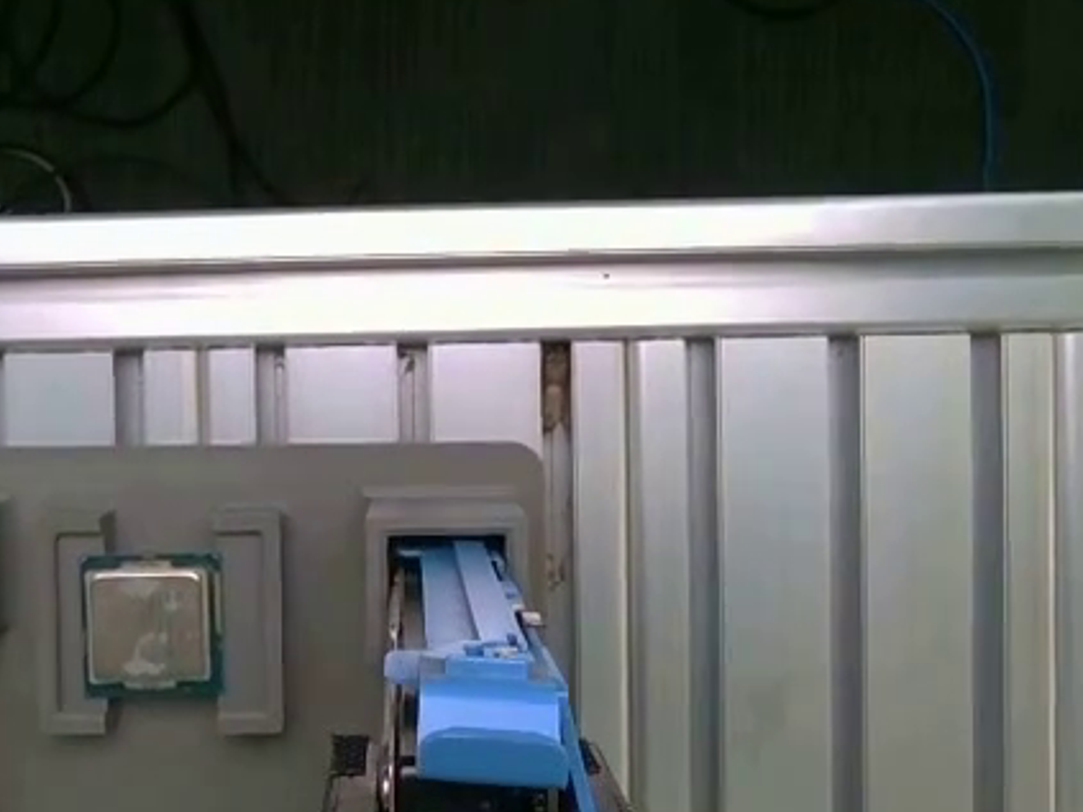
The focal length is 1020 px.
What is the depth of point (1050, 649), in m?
0.281
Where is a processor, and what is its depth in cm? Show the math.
Pixel: (149, 621)
Edges: (80, 627), (218, 623)
Span in pixels = √((218 − 80)² + (627 − 623)²) = 138 px
Physical span ≈ 3.7 cm
Distance from the camera = focal length × physical span / span in pixels = 1020 × 3.7 / 138 = 27.3 cm
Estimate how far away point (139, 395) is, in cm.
28.6
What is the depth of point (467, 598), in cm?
19.3
